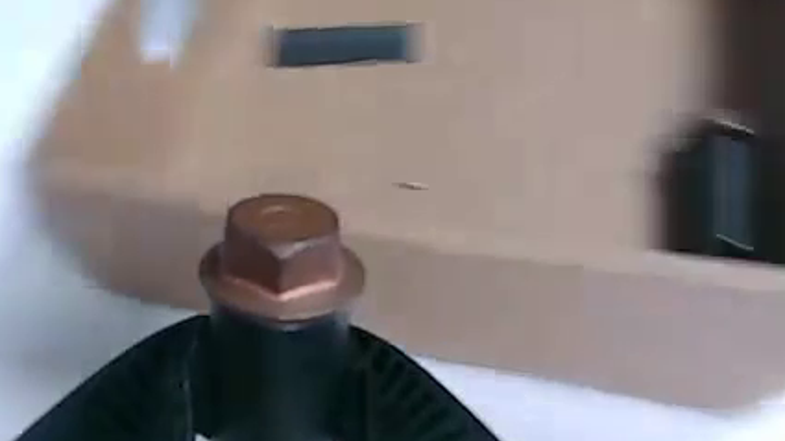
Question: how wide would u say the copper bolt near (281, 264) is
Answer in a sentence.
Answer: The estimated width of the copper bolt near (281, 264) is 0.9 inches.

Question: I'd like the distance from the camera to the copper bolt near (281, 264). Answer in a sentence.
Answer: The copper bolt near (281, 264) appears at a camera distance of 4.4 inches.

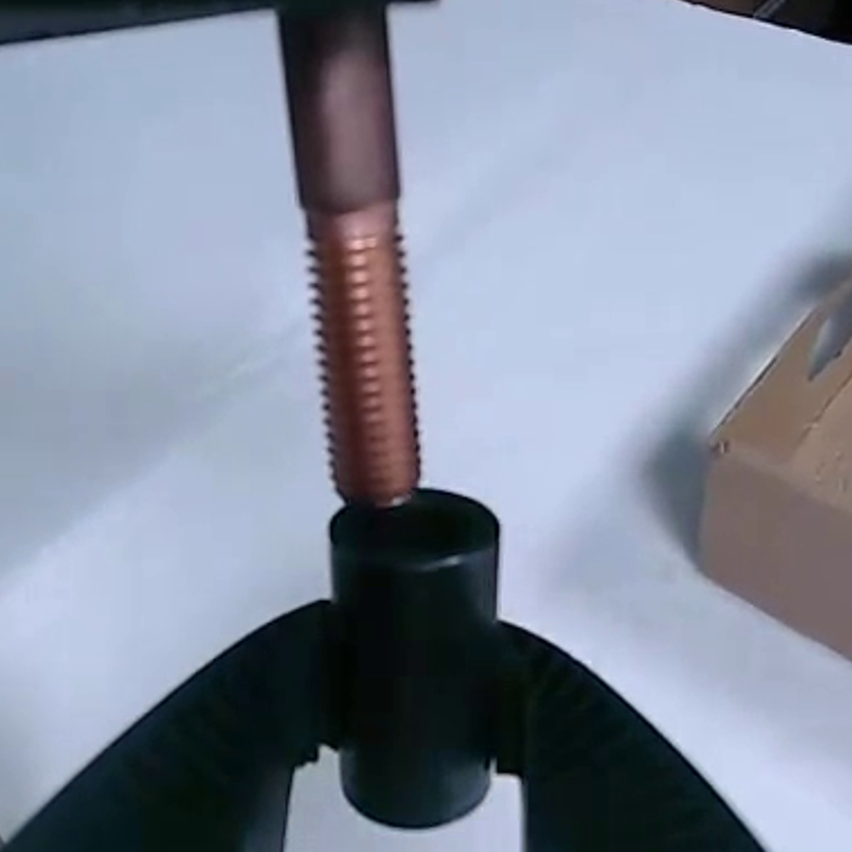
Question: I'd like the distance from the camera to the copper bolt near (336, 52). Answer in a sentence.
Answer: The copper bolt near (336, 52) appears at a camera distance of 3.9 inches.

